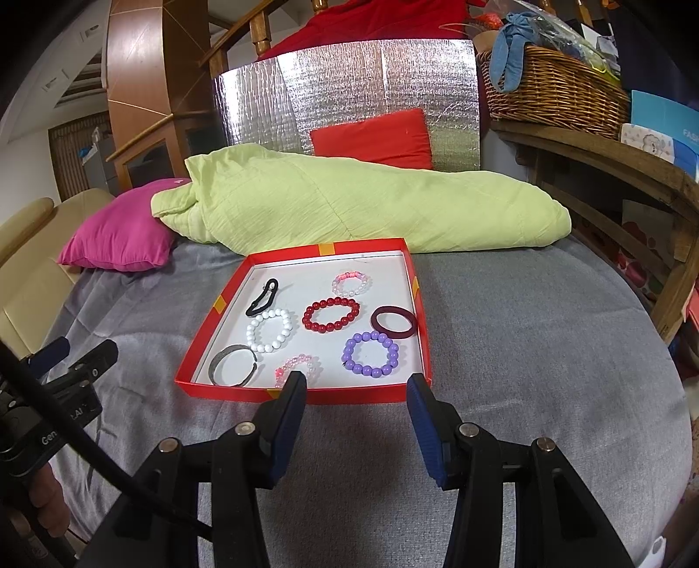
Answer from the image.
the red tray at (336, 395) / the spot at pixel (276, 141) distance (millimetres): 1003
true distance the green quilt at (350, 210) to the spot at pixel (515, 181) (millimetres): 313
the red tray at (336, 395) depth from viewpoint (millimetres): 219
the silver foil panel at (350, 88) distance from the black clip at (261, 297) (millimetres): 847
